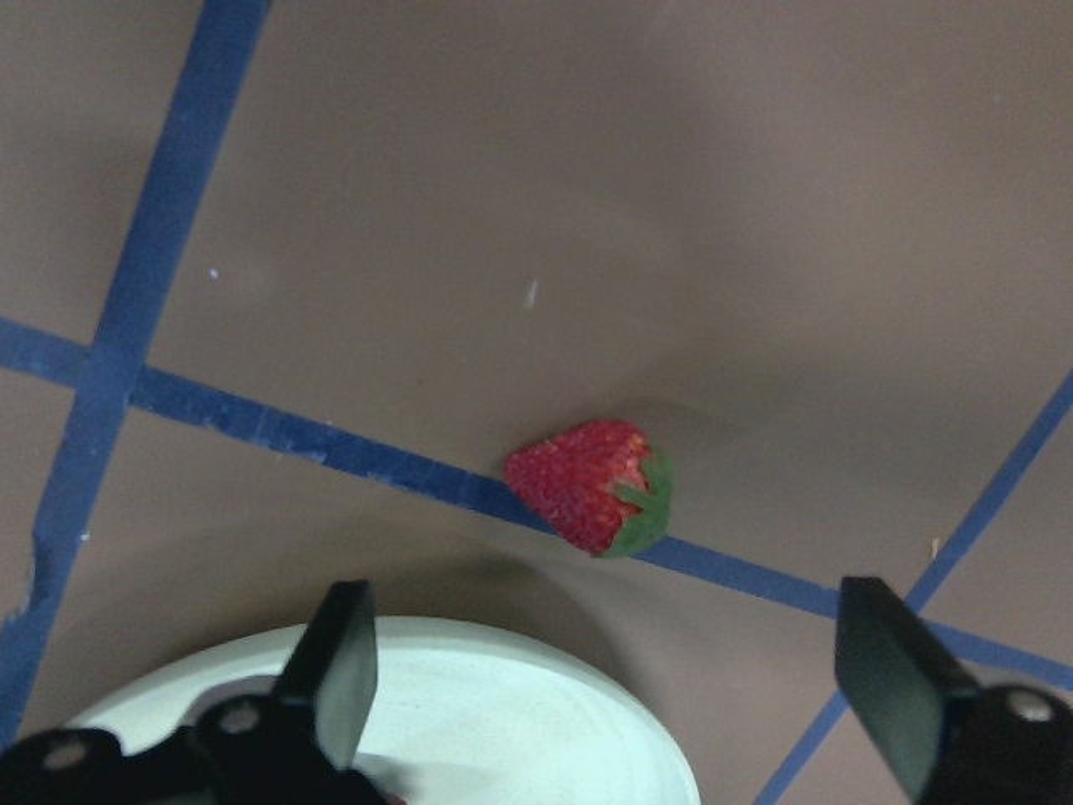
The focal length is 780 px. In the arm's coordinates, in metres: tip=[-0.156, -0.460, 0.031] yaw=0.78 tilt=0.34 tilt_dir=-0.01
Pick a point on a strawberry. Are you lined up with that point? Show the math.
Strawberry: at (590, 487)
Spot straight below the gripper: (588, 551)
Error right in the image ≈ 0.002 m
Error up in the image ≈ 0.015 m
Image right, in the arm's axes = (cos(yaw), sin(yaw)) = (cos(0.78), sin(0.78)) = (0.711, 0.703)
Image up, in the arm's axes = (-sin(yaw), cos(yaw)) = (-0.703, 0.711)
Move = error right × image right + error up × image up = 0.002 × (0.711, 0.703) + 0.015 × (-0.703, 0.711) = (-0.009, 0.012) m
Goal = tip + move = (-0.156, -0.460) + (-0.009, 0.012) = (-0.165, -0.448) m
Length of the move = √((-0.009)² + 0.012²) = 0.015 m
Lined up (within 0.02 m)? 0.015 < 0.02, so yes
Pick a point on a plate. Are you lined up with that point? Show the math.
Plate: at (487, 713)
Spot straight below the gripper: (588, 551)
Error right in the image ≈ -0.022 m
Error up in the image ≈ -0.062 m
Image right, in the arm's axes = (cos(yaw), sin(yaw)) = (cos(0.78), sin(0.78)) = (0.711, 0.703)
Image up, in the arm's axes = (-sin(yaw), cos(yaw)) = (-0.703, 0.711)
Move = error right × image right + error up × image up = -0.022 × (0.711, 0.703) + (-0.062) × (-0.703, 0.711) = (0.028, -0.060) m
Goal = tip + move = (-0.156, -0.460) + (0.028, -0.060) = (-0.128, -0.520) m
Length of the move = √(0.028² + (-0.060)²) = 0.066 m
Lined up (within 0.02 m)? 0.066 ≥ 0.02, so no
